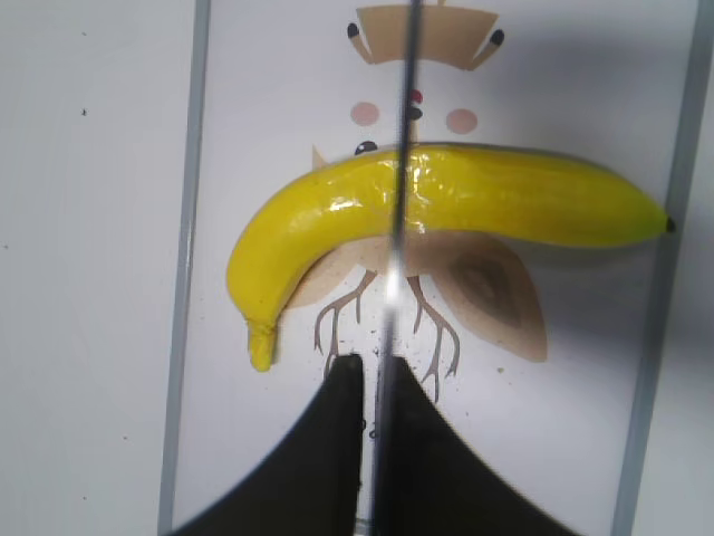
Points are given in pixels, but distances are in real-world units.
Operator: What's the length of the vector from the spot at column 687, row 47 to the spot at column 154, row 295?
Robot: The distance is about 26.6 centimetres.
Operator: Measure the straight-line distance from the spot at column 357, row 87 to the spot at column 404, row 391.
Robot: approx 17.7 centimetres
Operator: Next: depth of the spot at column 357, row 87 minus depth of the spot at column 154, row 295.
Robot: About -4.3 centimetres.
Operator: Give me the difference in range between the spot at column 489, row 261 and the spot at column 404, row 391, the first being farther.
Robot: 14.2 centimetres behind.
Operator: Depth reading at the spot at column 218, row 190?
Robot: It's about 27.0 centimetres away.
